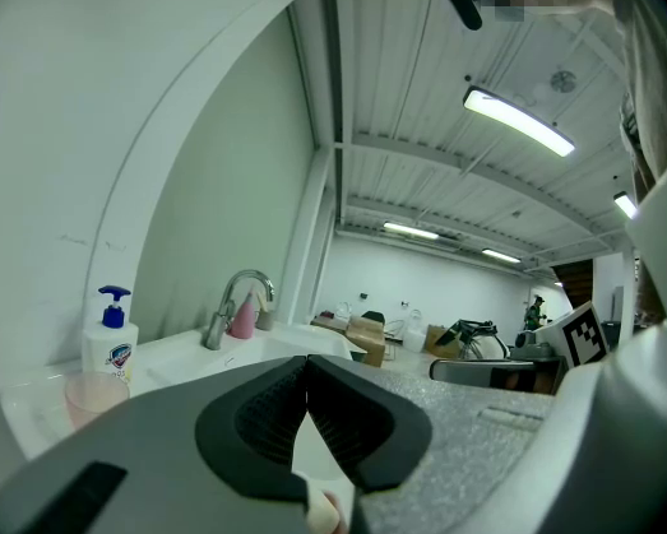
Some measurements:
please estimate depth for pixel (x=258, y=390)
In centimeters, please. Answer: 6.8cm
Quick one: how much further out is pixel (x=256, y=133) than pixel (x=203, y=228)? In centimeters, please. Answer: 19.8cm
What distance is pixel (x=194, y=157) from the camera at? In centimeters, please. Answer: 46.9cm
